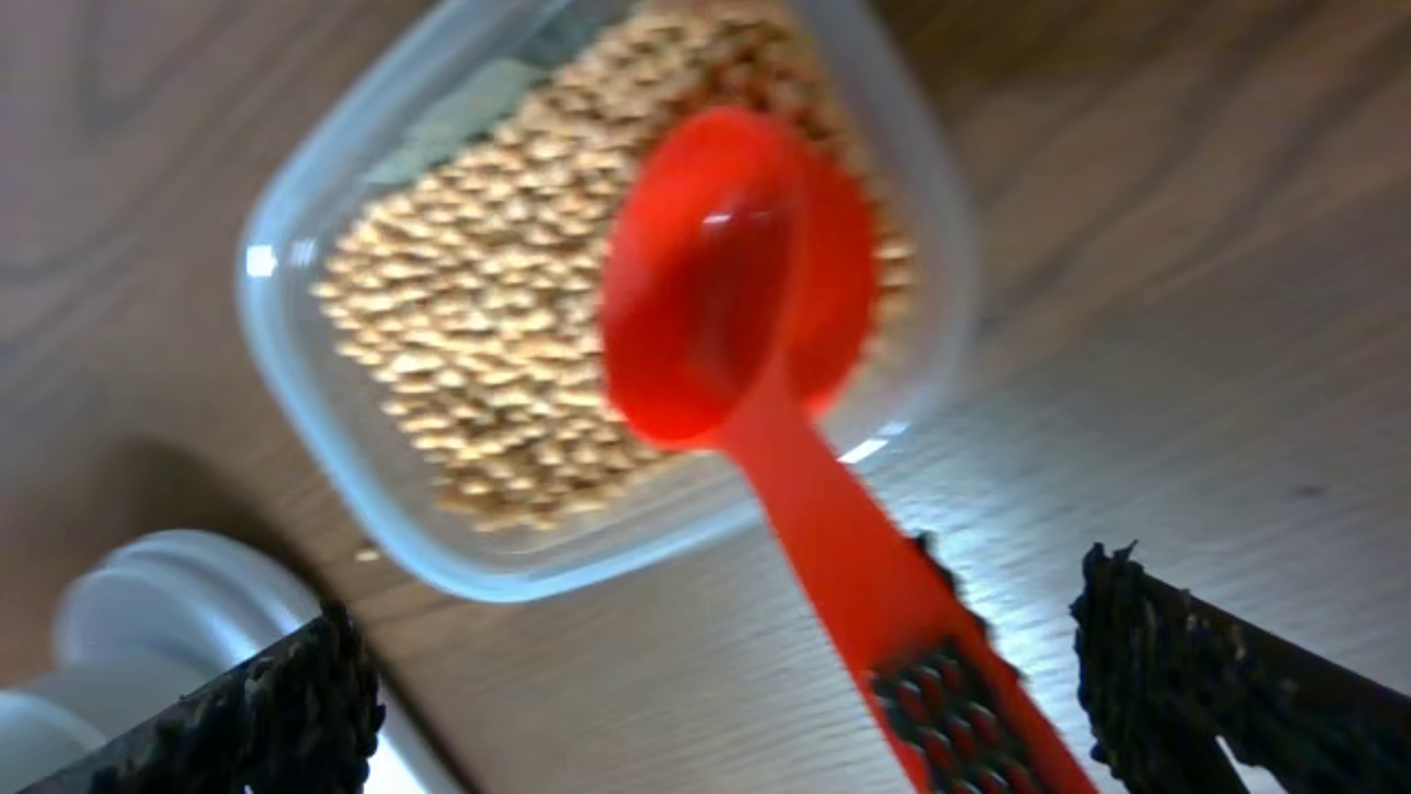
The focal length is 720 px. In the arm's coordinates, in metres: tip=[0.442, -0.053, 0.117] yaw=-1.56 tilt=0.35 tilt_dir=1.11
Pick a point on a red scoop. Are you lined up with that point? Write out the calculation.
Red scoop: at (737, 279)
Spot straight below the gripper: (836, 401)
Error right in the image ≈ -0.014 m
Error up in the image ≈ 0.042 m
Image right, in the arm's axes = (cos(yaw), sin(yaw)) = (cos(-1.56), sin(-1.56)) = (0.011, -1.000)
Image up, in the arm's axes = (-sin(yaw), cos(yaw)) = (1.000, 0.011)
Move = error right · image right + error up · image up = -0.014 · (0.011, -1.000) + 0.042 · (1.000, 0.011) = (0.042, 0.014) m
Goal = tip + move = (0.442, -0.053) + (0.042, 0.014) = (0.484, -0.039) m
Length of the move = √(0.042² + 0.014²) = 0.044 m
Lined up (within 0.02 m)? 0.044 ≥ 0.02, so no
